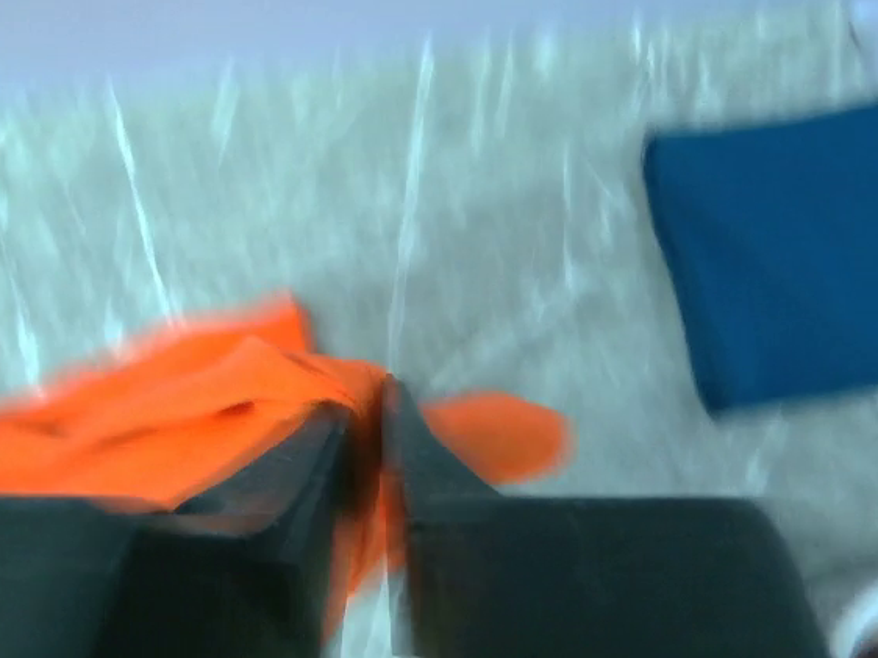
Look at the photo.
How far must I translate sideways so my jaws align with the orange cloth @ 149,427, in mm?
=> 154mm left
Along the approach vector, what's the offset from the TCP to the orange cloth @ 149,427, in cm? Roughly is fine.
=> 12cm
